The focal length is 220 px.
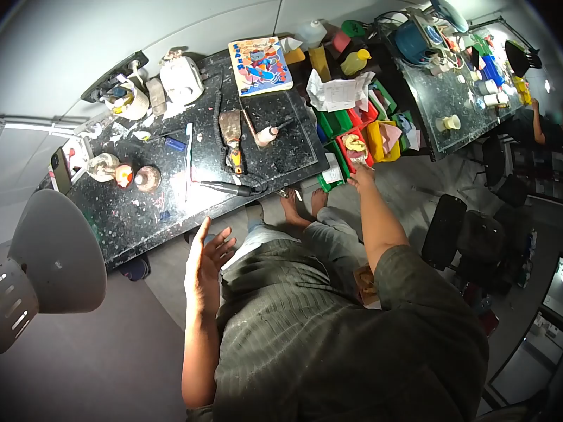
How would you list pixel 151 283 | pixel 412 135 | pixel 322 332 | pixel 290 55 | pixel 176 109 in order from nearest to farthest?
pixel 322 332
pixel 176 109
pixel 290 55
pixel 412 135
pixel 151 283

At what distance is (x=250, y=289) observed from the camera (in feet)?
1.301

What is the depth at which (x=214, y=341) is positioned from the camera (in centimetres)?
31.6

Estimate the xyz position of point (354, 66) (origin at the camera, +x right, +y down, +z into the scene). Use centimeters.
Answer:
(26.9, -52.7, 62.4)

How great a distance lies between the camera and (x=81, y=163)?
0.434 m

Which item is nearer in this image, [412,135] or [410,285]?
[410,285]

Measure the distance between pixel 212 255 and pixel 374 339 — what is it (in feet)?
0.990

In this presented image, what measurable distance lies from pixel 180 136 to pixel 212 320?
19.74 inches

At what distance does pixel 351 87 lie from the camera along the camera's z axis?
0.593 metres

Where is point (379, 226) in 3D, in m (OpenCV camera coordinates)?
(0.226, 0.034, 0.461)

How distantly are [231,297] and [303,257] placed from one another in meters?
0.196

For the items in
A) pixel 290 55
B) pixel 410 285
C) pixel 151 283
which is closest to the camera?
pixel 410 285

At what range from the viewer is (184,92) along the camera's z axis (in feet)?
1.604

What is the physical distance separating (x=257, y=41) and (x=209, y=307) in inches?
28.56

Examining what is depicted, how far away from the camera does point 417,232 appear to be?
159.6cm

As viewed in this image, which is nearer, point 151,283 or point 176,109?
point 176,109

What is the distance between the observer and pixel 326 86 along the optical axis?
593 millimetres

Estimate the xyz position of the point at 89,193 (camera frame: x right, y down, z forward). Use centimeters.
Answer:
(-64.4, -7.0, 51.2)

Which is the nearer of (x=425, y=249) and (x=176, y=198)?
(x=176, y=198)

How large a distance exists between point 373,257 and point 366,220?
0.121 meters

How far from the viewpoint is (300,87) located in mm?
715

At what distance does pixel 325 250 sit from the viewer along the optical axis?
2.970ft

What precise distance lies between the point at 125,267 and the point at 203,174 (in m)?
0.862
